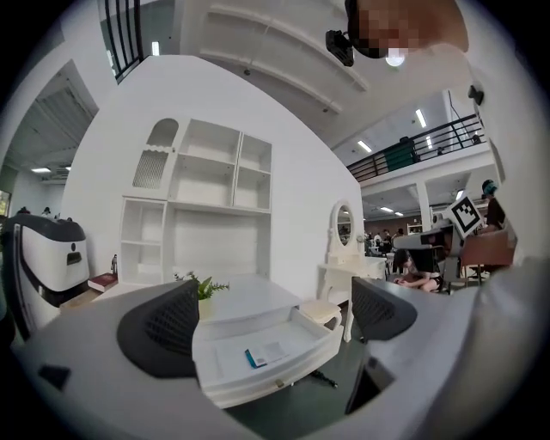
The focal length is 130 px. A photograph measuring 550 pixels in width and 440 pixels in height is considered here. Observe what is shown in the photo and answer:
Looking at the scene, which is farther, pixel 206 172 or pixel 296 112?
pixel 296 112

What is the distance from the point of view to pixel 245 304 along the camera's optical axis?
1.766ft

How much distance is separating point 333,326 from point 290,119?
254.4cm

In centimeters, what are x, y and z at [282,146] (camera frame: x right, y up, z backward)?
(4.8, 83.7, -139.6)

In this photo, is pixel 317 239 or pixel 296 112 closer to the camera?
pixel 317 239

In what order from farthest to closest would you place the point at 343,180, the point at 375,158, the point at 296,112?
1. the point at 296,112
2. the point at 375,158
3. the point at 343,180

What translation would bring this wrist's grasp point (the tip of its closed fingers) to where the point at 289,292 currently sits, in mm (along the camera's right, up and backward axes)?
(57, -386, -591)

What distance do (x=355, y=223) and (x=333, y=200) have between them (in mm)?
546

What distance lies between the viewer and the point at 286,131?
1.468 m

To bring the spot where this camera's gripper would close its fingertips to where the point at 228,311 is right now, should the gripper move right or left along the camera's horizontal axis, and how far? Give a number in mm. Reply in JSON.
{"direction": "left", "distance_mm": 221}

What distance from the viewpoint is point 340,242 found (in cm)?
158.1

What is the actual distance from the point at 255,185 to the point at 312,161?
91.3cm

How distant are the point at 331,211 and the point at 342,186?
559mm

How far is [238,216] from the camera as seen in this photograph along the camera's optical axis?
1.089 meters

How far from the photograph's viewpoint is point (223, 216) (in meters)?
1.025

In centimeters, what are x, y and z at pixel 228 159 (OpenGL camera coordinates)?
(-44.9, 53.0, -106.4)

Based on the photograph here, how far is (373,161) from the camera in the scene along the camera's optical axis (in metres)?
3.561

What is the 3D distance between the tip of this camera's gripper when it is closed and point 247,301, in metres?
0.611

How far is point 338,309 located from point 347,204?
1368 mm

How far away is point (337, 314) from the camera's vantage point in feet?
3.267

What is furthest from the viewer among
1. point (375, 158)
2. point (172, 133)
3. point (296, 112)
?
point (296, 112)

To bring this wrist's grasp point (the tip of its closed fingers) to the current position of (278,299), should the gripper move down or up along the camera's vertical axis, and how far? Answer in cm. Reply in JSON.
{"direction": "down", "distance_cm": 37.1}

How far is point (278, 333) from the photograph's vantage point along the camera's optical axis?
1.547ft

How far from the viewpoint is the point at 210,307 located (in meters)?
0.414

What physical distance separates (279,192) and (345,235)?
119.3 centimetres

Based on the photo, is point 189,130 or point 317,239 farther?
point 317,239

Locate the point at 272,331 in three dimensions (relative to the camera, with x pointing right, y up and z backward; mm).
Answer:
(-25, -532, -495)
